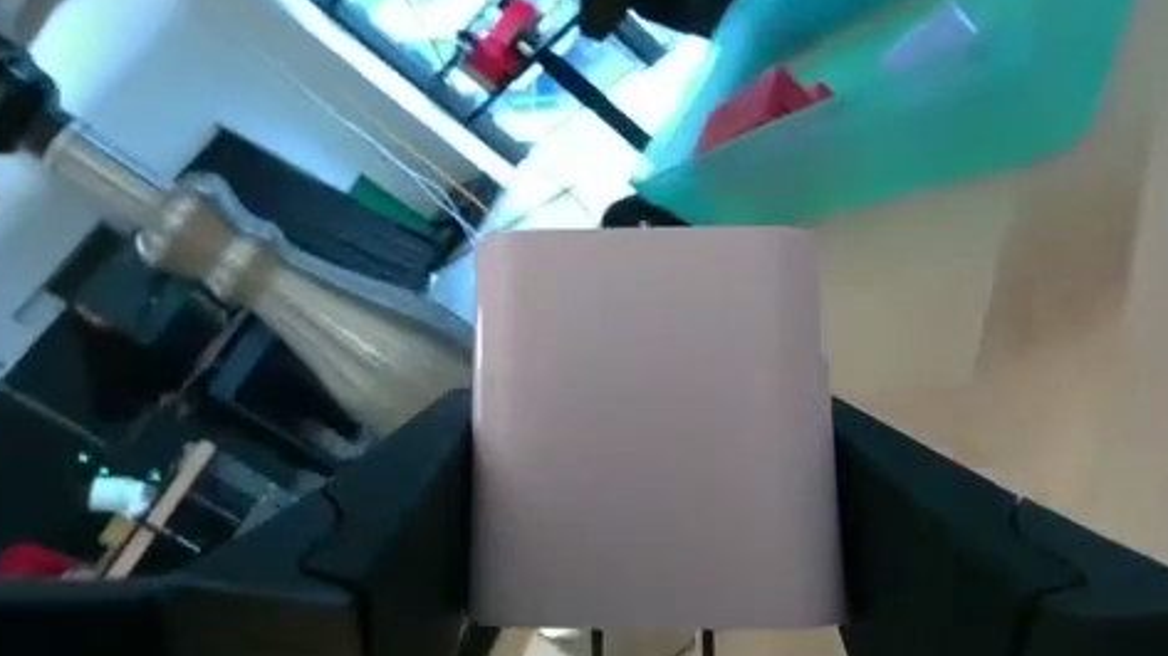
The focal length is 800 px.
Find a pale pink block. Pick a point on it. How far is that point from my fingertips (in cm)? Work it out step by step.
Where the fingertips would meet: at (638, 428), depth ≈ 11.0 cm
Pale pink block: at (657, 424), depth ≈ 8.5 cm
Ahead = object depth − fingertip depth = 8.5 − 11.0 = -2.5 cm
Right of the fingertips ≈ 0.0 cm
Down from the fingertips ≈ -0.5 cm
Distance = √(ahead² + right² + down²) = √((-2.5)² + 0.0² + (-0.5)²) = 2.5 cm
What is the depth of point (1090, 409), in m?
0.236
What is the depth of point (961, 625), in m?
0.069
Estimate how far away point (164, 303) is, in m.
3.132
